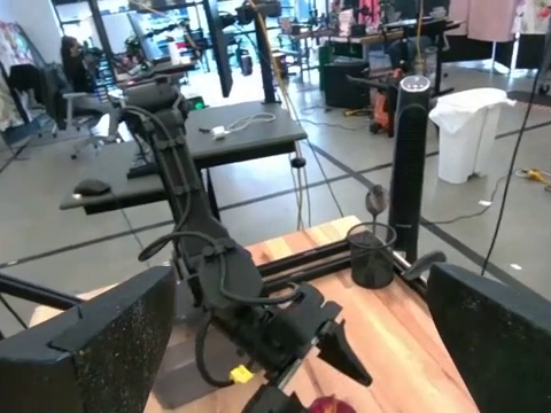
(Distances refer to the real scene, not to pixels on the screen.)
Please determine how far apart pixel [406, 317] and pixel [115, 262] are.

2.26 metres.

Can you measure pixel [113, 313] to pixel [51, 248]?

3.12 metres.

Pixel [496, 147] nearer to the lens than pixel [487, 274]?

No.

